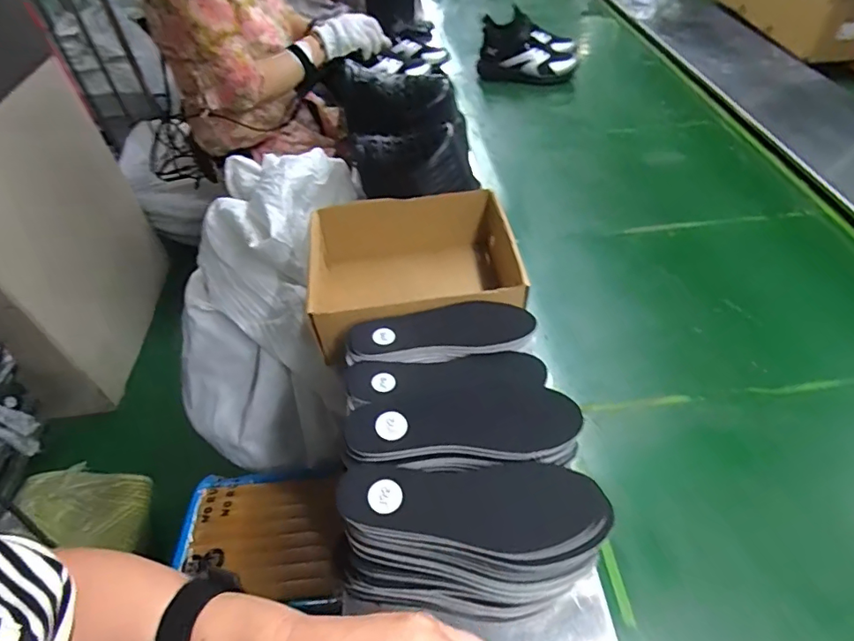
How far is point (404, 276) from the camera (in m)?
0.656
